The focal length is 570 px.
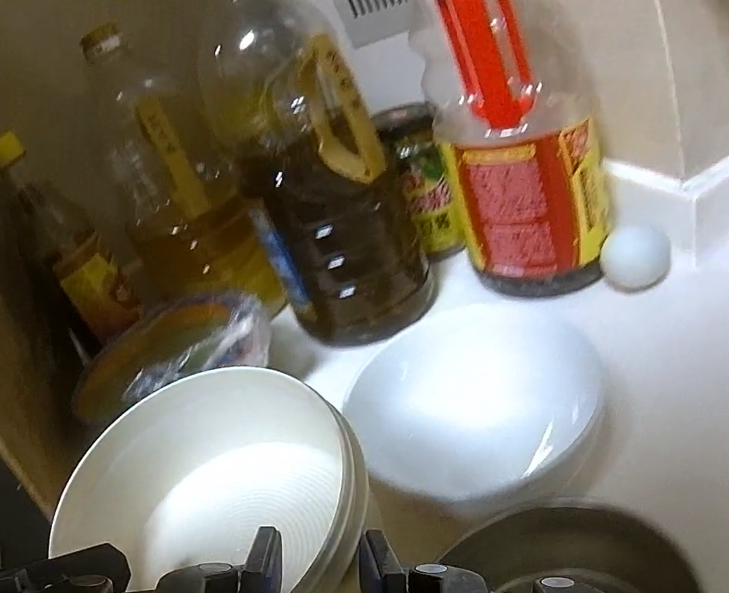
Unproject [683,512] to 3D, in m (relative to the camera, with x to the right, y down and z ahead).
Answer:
(0.153, 0.094, 0.230)

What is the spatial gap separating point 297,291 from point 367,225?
0.229 feet

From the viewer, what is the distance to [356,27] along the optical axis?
0.47 m

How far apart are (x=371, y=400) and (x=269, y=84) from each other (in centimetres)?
20.2

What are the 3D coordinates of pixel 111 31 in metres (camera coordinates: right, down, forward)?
(-0.190, -0.218, 0.393)

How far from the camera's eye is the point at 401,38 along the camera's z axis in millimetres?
486

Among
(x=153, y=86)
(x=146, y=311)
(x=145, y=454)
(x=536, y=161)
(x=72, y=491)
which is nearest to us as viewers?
(x=72, y=491)

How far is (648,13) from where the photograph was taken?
12.54 inches

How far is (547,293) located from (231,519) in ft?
0.94

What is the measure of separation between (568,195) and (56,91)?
0.46 metres

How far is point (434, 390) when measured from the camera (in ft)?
0.97

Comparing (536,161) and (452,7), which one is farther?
(536,161)

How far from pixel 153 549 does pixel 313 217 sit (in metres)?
0.24

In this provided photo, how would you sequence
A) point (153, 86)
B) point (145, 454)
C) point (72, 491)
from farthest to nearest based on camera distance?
point (153, 86) → point (145, 454) → point (72, 491)

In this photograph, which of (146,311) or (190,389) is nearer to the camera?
(190,389)

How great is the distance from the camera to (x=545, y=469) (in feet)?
0.68

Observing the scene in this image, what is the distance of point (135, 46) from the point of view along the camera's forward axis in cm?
50.5

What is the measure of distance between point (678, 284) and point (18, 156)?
491 mm

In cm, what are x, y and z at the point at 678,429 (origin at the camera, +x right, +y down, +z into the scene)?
(16.8, 6.3, 27.0)

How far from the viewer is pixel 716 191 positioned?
368mm

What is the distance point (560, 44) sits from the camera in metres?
0.34

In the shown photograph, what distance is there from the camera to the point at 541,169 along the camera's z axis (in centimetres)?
34.5

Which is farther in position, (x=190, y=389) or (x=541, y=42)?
(x=541, y=42)
